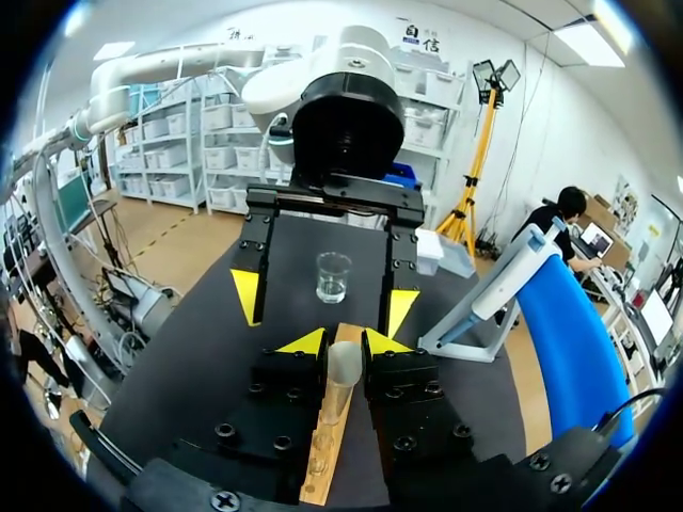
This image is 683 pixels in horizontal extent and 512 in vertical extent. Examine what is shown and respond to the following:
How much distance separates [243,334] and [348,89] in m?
0.39

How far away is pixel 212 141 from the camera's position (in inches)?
84.56

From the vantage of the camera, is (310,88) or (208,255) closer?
(310,88)

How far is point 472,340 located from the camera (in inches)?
14.99

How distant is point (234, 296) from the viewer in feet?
1.37

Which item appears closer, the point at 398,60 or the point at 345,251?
the point at 345,251

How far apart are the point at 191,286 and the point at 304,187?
5.405 ft

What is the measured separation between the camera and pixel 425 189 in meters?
2.20

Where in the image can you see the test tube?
(342, 373)

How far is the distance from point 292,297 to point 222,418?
0.909 feet

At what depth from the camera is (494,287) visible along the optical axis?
0.21 m

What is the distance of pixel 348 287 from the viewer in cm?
48.5

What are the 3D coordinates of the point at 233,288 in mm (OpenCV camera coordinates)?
(-240, 84, 433)

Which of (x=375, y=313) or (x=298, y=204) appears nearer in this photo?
(x=298, y=204)

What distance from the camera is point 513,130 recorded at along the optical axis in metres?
1.62

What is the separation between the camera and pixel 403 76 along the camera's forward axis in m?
1.30

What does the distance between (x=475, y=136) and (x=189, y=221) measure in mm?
3171

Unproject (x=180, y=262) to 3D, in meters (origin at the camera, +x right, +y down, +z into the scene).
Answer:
(-1.383, 0.117, 1.519)
